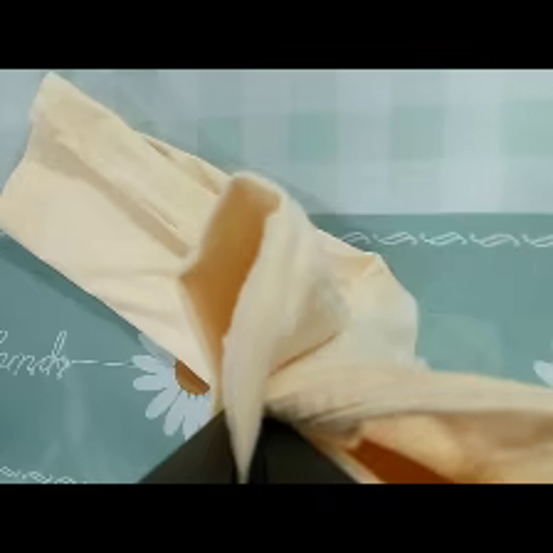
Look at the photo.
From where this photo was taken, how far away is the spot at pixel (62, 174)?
503 millimetres
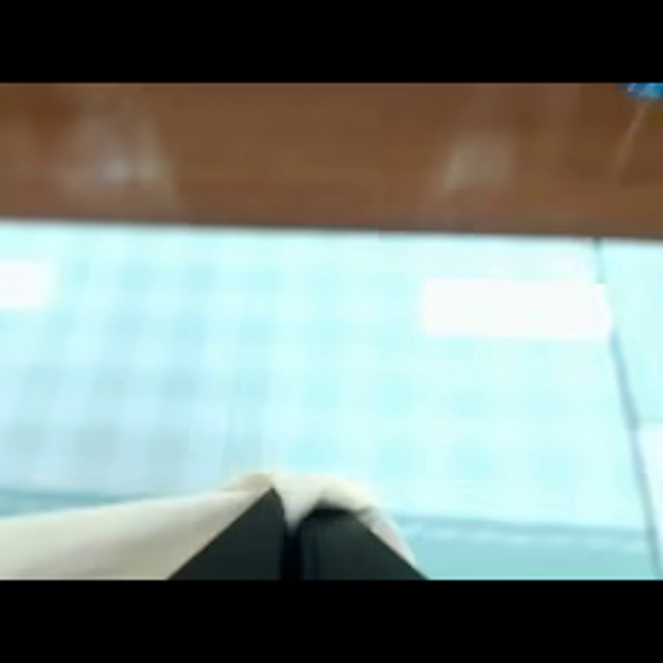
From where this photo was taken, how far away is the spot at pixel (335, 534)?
154 millimetres
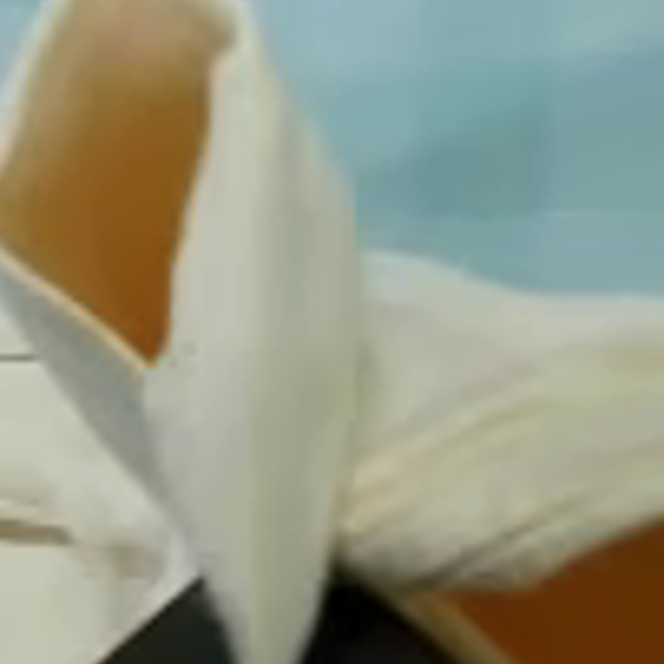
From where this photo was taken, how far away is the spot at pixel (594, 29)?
359 millimetres
